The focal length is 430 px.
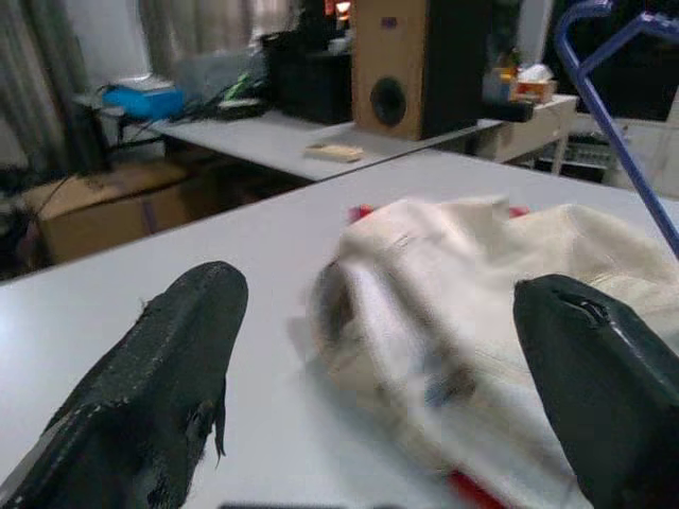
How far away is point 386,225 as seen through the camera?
1.053 feet

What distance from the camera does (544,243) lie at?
374 millimetres

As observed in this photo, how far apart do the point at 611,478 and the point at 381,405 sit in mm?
224

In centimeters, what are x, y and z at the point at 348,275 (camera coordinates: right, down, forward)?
(0.4, 1.2, 30.7)

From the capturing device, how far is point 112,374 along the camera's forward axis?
2.38 inches

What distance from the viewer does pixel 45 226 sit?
1.009 meters

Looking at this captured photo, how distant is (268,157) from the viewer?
0.877 meters

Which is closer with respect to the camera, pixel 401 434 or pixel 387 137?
pixel 401 434

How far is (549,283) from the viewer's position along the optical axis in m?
0.088

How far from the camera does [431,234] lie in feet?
1.074

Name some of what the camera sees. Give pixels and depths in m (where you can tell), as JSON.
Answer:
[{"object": "white garment", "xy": [456, 306]}, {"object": "speaker", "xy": [398, 64], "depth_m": 0.932}]

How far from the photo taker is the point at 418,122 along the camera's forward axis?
945 millimetres

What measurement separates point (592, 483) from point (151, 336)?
7.8 cm

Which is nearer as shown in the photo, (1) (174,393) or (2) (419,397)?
(1) (174,393)

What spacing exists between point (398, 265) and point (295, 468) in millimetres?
146

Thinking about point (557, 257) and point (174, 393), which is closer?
point (174, 393)

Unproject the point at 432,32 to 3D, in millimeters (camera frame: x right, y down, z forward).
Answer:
(182, -459, 868)

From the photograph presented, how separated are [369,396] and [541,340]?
0.214 m
